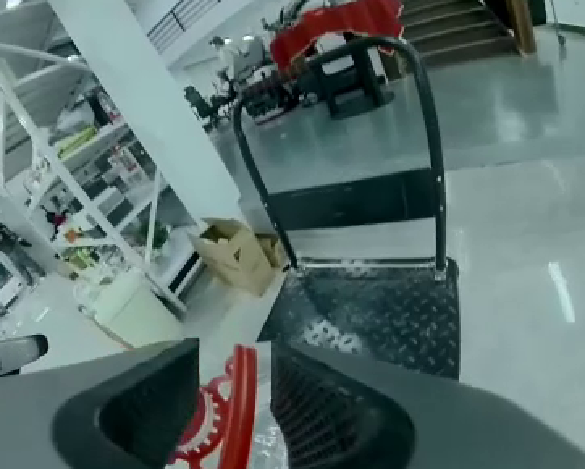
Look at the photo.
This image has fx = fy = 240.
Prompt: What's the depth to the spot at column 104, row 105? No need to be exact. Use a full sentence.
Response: Measured from the camera, the spot at column 104, row 105 is 0.96 m away.

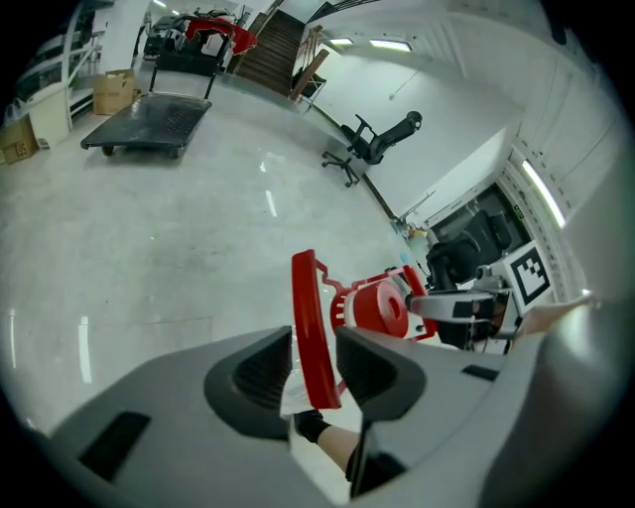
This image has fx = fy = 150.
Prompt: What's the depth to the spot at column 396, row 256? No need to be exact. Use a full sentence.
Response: Measured from the camera, the spot at column 396, row 256 is 1.65 m away.

